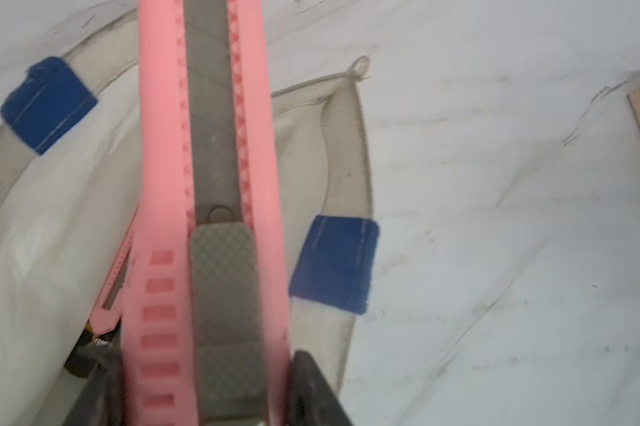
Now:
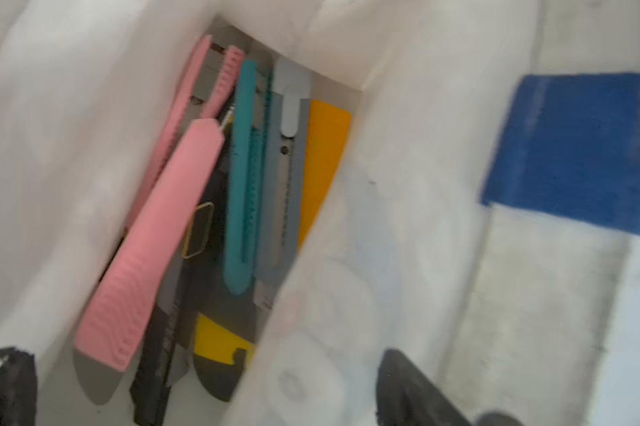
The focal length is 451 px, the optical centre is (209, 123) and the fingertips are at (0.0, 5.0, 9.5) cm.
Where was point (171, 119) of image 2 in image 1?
[123, 231]
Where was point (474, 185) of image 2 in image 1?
[285, 283]
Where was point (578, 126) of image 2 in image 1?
[334, 248]
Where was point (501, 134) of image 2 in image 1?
[301, 251]
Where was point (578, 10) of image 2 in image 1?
[342, 178]
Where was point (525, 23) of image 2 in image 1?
[322, 182]
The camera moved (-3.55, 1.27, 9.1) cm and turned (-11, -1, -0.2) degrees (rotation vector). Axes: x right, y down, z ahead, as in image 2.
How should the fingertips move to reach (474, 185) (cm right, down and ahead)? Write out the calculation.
Match in image 1: (285, 283)
Lens distortion: small
With the camera's turn undone = (285, 283) rotated by (11, 1, 0.2) degrees = (289, 191)
Disparity in x = 289 - 474 = -185 px
Pixels from centre = 289 - 209 = 80 px
Depth = (focal length * move right - pixels from centre * move ahead) / disparity = (451 * (-3.55) - 80 * 9.1) / (-185) = (-1601.05 - 728) / (-185) = -2329.05 / (-185) = 12.6 cm
Right of the camera = (x - centre x) * depth / focal length = (474 - 209) * 12.6 / 451 = 7.4 cm
Down from the camera = (y - centre y) * depth / focal length = (185 - 123) * 12.6 / 451 = 1.7 cm
Offset = (right, down, depth) - fingertips = (7.4, 1.7, 12.6) - (0.0, 5.0, 9.5) = (7.4, -3.3, 3.1) cm
Between the fingers? no
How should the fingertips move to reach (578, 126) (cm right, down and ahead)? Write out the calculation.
Match in image 1: (334, 248)
Lens distortion: small
With the camera's turn undone = (334, 248) rotated by (11, 1, 0.2) degrees = (338, 159)
Disparity in x = 338 - 578 = -240 px
Pixels from centre = 338 - 209 = 129 px
Depth = (focal length * move right - pixels from centre * move ahead) / disparity = (451 * (-3.55) - 129 * 9.1) / (-240) = (-1601.05 - 1173.9) / (-240) = -2774.95 / (-240) = 11.6 cm
Right of the camera = (x - centre x) * depth / focal length = (578 - 209) * 11.6 / 451 = 9.5 cm
Down from the camera = (y - centre y) * depth / focal length = (126 - 123) * 11.6 / 451 = 0.1 cm
Offset = (right, down, depth) - fingertips = (9.5, 0.1, 11.6) - (0.0, 5.0, 9.5) = (9.5, -4.9, 2.1) cm
Between the fingers? no
